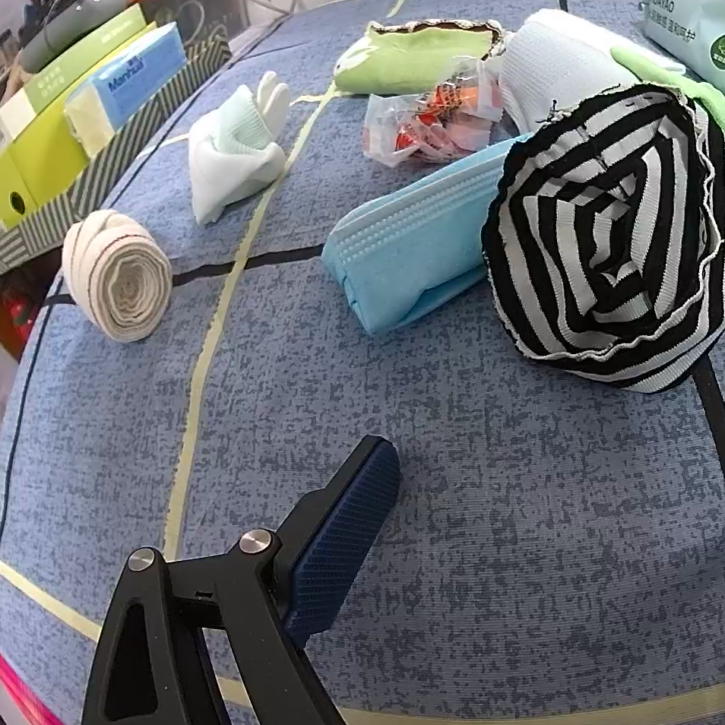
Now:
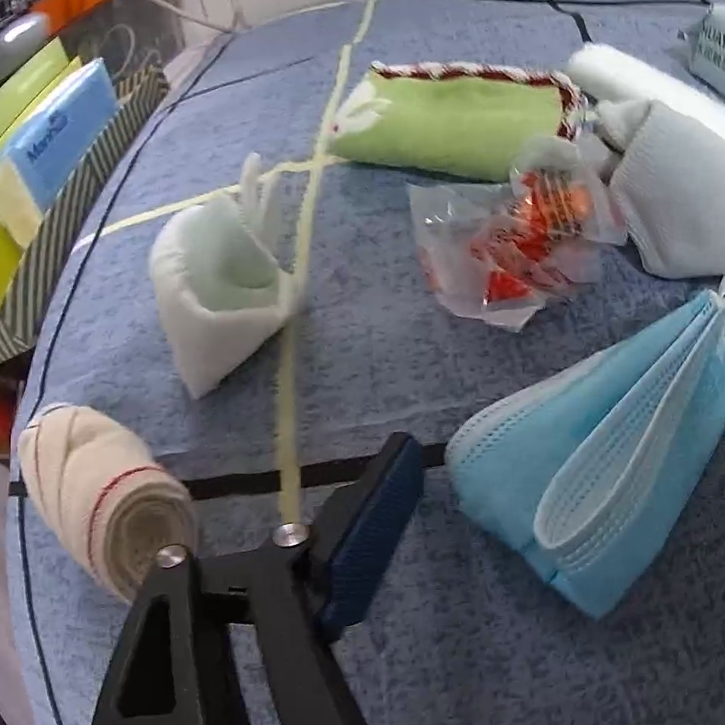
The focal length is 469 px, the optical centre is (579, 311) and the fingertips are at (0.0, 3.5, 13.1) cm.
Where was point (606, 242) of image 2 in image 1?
[483, 116]
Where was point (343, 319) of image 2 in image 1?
[307, 177]
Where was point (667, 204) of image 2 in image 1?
[532, 88]
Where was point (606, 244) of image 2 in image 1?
[486, 120]
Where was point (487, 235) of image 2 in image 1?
[407, 117]
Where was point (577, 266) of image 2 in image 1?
[468, 137]
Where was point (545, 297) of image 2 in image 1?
[431, 150]
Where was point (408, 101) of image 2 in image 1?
[391, 47]
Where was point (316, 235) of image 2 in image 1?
[310, 136]
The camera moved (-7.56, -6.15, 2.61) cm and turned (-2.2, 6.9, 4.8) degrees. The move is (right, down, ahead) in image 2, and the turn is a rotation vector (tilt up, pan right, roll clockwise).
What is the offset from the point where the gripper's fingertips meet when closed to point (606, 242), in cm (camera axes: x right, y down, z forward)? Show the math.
In image 1: (483, 116)
Lens distortion: noticeable, but triangulation still works here
With the camera's turn undone = (483, 116) rotated by (2.2, -6.9, -4.8) degrees = (402, 99)
Shift in x = 402 - 606 = -204 px
Pixels from centre = 402 - 579 = -177 px
Depth = (focal length × move right - pixels from centre × move ahead) / shift = (469 × (-7.56) - (-177) × 2.61) / (-204) = (-3545.64 - (-461.97)) / (-204) = -3083.67 / (-204) = 15.1 cm
Right of the camera = (x - centre x) × depth / focal length = (606 - 579) × 15.1 / 469 = 0.9 cm
Down from the camera = (y - centre y) × depth / focal length = (242 - 311) × 15.1 / 469 = -2.2 cm
Offset = (right, down, depth) - fingertips = (0.9, -2.2, 15.1) - (0.0, 3.5, 13.1) = (0.9, -5.7, 2.0) cm
Between the fingers? no
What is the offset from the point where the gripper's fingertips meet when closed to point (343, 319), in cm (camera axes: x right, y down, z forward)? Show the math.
In image 1: (307, 177)
Lens distortion: too large to triangulate
Depth ≈ 14.4 cm
Right of the camera ≈ -8.0 cm
Down from the camera ≈ 0.3 cm
Offset = (right, down, depth) - fingertips = (-8.0, 0.3, 14.4) - (0.0, 3.5, 13.1) = (-8.0, -3.2, 1.3) cm
Between the fingers? no
